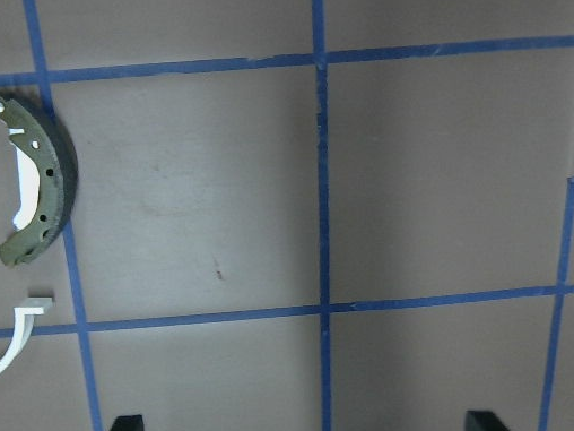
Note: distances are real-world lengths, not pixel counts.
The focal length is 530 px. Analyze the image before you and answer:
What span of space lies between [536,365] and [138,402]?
0.434 m

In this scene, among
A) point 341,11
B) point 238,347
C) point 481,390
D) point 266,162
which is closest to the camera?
point 341,11

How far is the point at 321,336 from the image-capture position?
550 millimetres

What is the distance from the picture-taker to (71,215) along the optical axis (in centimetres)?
48.8

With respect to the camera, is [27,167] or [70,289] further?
[70,289]

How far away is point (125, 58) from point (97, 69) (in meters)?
0.026

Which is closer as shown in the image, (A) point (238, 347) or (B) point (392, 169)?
(B) point (392, 169)

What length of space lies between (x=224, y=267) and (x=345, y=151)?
0.531 ft

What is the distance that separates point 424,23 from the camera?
1.527 feet

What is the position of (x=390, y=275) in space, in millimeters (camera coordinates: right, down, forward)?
(104, 61, 536)

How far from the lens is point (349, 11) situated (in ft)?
1.499

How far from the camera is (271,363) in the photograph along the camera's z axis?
21.83 inches

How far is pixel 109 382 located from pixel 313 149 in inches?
12.66

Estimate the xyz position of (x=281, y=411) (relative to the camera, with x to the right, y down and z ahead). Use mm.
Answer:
(-6, 214, 573)

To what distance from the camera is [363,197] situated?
1.669 ft

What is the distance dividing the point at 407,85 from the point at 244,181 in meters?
0.169

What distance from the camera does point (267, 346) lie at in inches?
21.57

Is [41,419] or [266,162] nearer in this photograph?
[266,162]

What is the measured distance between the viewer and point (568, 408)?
60.5 centimetres

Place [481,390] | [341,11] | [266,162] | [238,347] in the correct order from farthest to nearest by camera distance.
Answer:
[481,390] > [238,347] > [266,162] > [341,11]

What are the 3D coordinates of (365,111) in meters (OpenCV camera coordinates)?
(0.071, -0.094, 0.484)

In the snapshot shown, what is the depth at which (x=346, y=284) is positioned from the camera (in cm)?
53.5

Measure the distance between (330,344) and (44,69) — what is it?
378mm
